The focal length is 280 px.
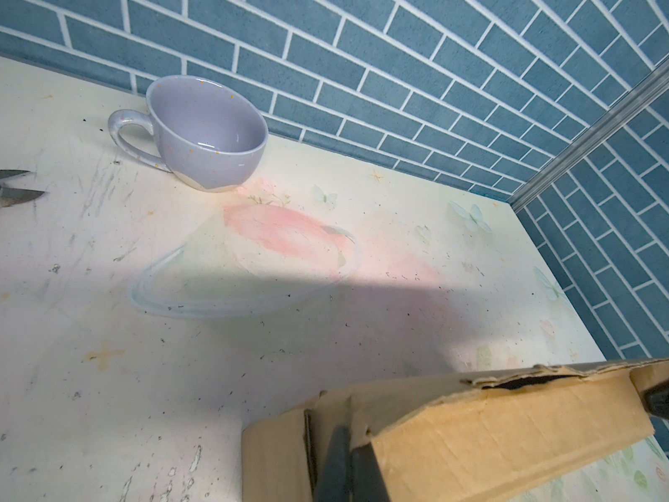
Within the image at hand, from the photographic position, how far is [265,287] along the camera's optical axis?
1.056 feet

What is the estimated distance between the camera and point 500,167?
708mm

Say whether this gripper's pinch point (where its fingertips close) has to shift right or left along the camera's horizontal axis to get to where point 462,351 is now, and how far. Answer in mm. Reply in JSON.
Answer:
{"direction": "right", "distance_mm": 182}

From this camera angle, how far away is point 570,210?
27.60 inches

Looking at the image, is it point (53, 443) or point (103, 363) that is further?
point (103, 363)

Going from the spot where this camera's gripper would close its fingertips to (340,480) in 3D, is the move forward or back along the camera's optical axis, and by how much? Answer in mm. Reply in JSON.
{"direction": "back", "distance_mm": 24}

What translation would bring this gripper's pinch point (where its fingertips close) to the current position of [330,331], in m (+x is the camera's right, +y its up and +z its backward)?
(-0.009, -0.030, -0.234)

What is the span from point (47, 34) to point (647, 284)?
106.3 cm

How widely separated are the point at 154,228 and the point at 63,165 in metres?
0.107

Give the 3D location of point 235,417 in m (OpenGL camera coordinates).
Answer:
(-0.086, -0.135, -0.239)

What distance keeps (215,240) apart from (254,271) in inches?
2.17

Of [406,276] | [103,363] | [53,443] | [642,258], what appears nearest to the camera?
[53,443]

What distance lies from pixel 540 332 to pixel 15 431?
67.7cm

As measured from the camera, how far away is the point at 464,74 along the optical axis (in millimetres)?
505

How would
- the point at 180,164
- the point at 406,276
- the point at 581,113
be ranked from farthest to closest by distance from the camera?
the point at 581,113 → the point at 406,276 → the point at 180,164

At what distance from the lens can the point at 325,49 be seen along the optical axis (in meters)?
0.441

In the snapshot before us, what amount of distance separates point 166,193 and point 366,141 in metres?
0.378

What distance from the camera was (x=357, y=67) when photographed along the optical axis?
467mm

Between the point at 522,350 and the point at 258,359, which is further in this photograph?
the point at 522,350

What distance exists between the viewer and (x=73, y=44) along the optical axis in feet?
1.285

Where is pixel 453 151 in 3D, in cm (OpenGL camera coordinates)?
(26.8, 20.7, -64.0)

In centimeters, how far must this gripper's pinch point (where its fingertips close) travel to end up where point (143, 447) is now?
20.3

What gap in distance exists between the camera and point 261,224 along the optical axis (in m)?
0.371

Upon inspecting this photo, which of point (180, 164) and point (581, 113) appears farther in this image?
point (581, 113)

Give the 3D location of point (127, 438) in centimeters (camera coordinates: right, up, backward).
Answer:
(-15.3, -13.0, -20.6)

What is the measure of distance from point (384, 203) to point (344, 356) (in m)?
0.289

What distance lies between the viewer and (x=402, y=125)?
0.564 metres
